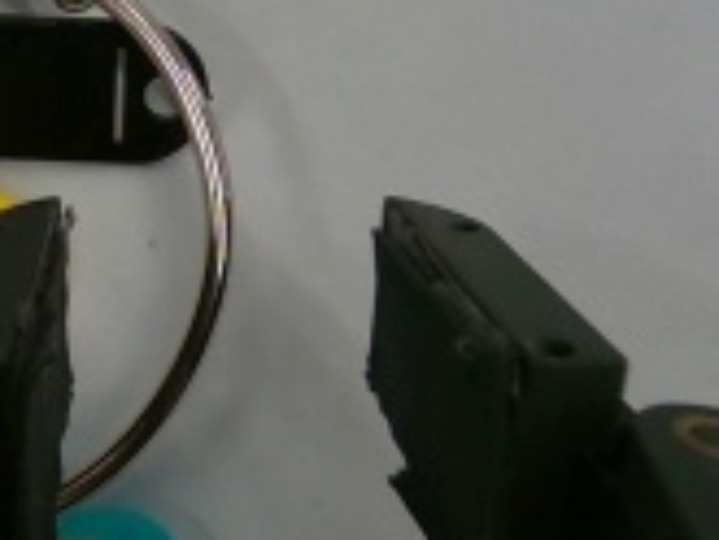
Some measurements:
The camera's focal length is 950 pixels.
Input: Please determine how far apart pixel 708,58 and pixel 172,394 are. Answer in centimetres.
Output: Roughly 9.2 centimetres in a straight line.
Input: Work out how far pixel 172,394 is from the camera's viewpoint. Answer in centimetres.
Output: The depth is 12.2 centimetres.
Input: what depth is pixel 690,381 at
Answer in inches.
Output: 5.8 inches from the camera.
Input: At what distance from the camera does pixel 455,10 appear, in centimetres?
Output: 14.7 centimetres.
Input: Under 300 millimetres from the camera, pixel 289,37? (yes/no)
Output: Yes
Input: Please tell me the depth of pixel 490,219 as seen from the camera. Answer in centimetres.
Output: Estimated at 14.6 centimetres.
